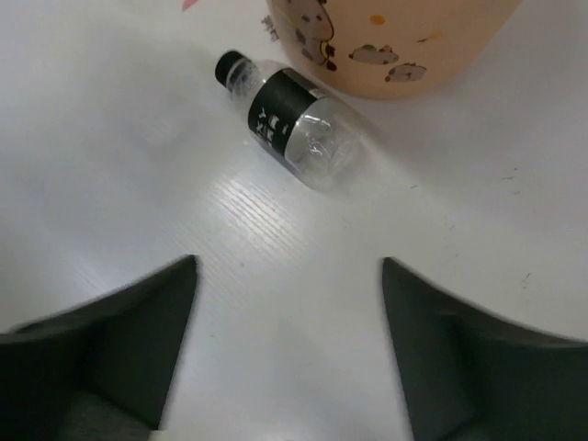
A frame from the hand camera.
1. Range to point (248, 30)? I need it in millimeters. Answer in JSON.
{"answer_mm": 350}
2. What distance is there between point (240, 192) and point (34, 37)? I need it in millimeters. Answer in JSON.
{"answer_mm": 274}
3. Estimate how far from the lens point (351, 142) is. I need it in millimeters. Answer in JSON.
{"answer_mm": 292}
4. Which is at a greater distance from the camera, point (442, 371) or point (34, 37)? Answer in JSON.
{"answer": "point (34, 37)"}
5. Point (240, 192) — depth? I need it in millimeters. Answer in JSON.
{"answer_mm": 318}
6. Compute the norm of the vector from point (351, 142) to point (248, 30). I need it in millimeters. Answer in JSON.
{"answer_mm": 164}
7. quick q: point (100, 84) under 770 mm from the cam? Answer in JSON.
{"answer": true}
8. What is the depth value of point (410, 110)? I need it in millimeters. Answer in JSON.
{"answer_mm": 324}
